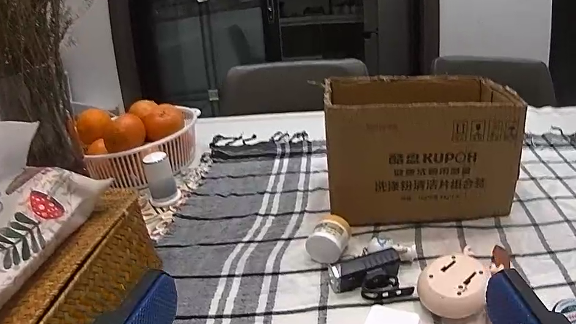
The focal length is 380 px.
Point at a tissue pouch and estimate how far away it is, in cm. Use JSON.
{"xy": [30, 270], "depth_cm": 22.4}
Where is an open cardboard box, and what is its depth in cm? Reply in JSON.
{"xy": [425, 157], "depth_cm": 40.6}
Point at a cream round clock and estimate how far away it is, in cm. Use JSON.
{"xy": [452, 286], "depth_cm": 30.7}
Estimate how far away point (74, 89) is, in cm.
165.9
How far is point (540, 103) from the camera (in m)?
0.906
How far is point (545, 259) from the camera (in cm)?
36.6
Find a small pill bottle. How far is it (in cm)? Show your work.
Pixel: (328, 236)
Endpoints: (313, 260), (344, 220)
Size in pixels = √((344 - 313)² + (260 - 220)²) = 51 px
Real size ≈ 5.4 cm
Depth = focal length × real size / size in pixels = 380 × 5.4 / 51 = 40.2 cm
